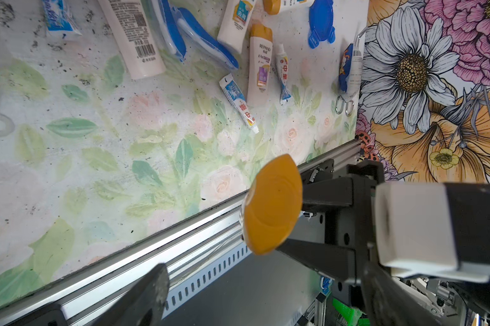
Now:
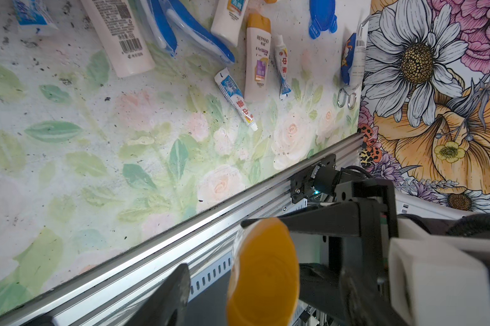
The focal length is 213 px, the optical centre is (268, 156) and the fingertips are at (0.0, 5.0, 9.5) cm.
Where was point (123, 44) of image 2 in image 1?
[138, 49]
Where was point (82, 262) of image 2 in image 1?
[91, 253]
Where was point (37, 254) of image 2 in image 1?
[50, 242]
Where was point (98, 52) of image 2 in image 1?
[115, 56]
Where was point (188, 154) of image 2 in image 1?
[193, 153]
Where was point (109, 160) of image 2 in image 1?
[120, 156]
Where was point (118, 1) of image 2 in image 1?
[135, 10]
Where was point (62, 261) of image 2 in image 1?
[73, 251]
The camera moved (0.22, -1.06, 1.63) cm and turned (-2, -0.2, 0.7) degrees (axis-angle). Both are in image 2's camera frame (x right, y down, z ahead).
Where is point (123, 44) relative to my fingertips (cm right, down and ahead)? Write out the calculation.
Same point in image 1: (138, 49)
Lens distortion: small, but non-square pixels can throw off triangulation
Depth ≈ 20.1 cm
Right of the camera ≈ -13.7 cm
Down from the camera ≈ -9.9 cm
Offset = (right, down, depth) − fingertips = (-13.7, -9.9, 20.1) − (0.0, 5.0, 9.5) = (-13.7, -14.9, 10.6) cm
Would closing now pinch that exact spot? no
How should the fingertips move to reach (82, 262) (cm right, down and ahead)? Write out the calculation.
Same point in image 1: (91, 253)
Lens distortion: small
With the camera's turn undone = (91, 253) rotated by (2, 0.2, -0.7) degrees = (96, 246)
Shift in y = 246 − 262 = -16 px
Pixels from centre = 246 − 156 = 90 px
Depth = (focal length × move down − pixels from centre × move ahead) ÷ shift = (213 × (-1.06) − 90 × 1.63) ÷ (-16) = (-225.78 − 146.7) ÷ (-16) = -372.48 ÷ (-16) = 23.3 cm
Right of the camera ≈ -20.3 cm
Down from the camera ≈ 10.9 cm
Offset = (right, down, depth) − fingertips = (-20.3, 10.9, 23.3) − (0.0, 5.0, 9.5) = (-20.3, 5.9, 13.8) cm
Would closing now pinch that exact spot? no
